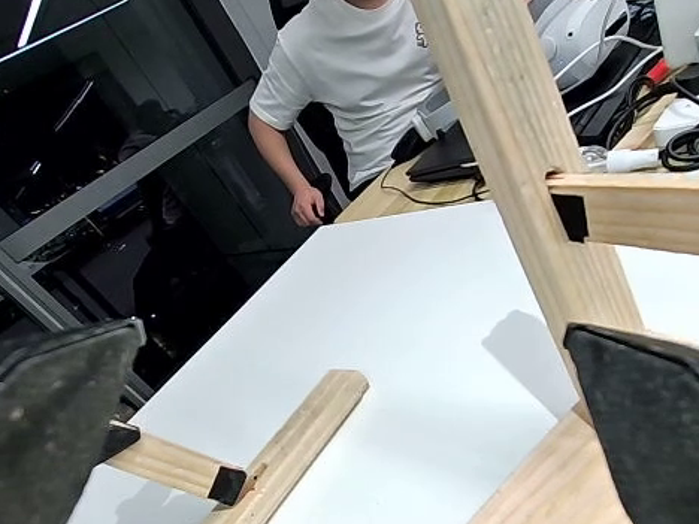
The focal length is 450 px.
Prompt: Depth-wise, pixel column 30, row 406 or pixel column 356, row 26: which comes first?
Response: It's pixel column 30, row 406.

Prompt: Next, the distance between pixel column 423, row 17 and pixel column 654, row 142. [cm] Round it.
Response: Just about 37 cm.

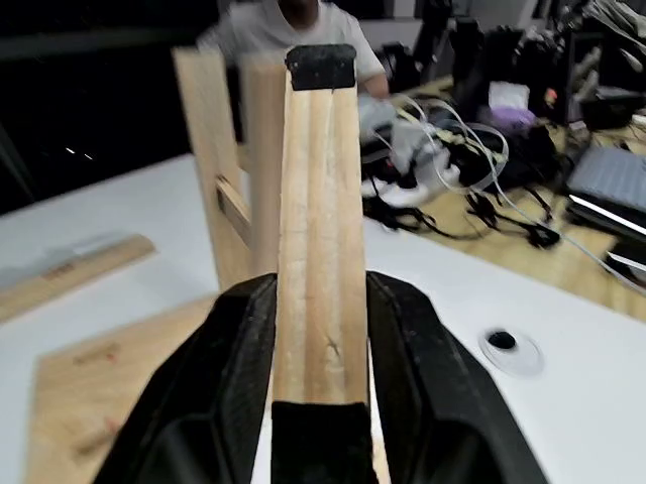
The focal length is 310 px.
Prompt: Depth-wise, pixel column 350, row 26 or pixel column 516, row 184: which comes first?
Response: It's pixel column 516, row 184.

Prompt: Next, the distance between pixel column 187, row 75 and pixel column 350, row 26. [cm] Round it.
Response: Just about 113 cm.

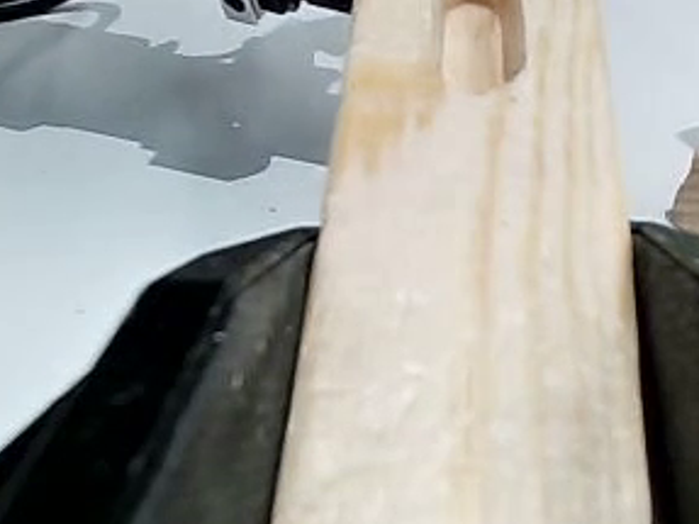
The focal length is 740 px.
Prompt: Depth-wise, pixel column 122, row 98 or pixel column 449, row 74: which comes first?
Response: It's pixel column 449, row 74.

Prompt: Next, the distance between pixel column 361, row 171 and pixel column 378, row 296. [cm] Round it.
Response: Just about 2 cm.

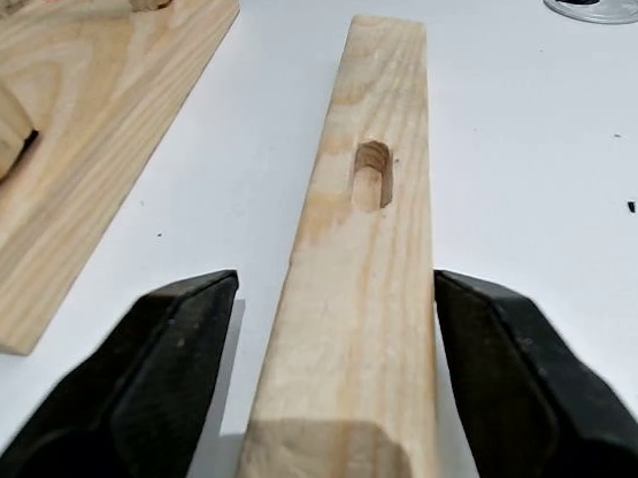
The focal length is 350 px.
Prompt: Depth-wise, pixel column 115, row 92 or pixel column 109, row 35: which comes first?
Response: It's pixel column 115, row 92.

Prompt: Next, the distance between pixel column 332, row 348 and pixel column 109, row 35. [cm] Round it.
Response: Just about 19 cm.

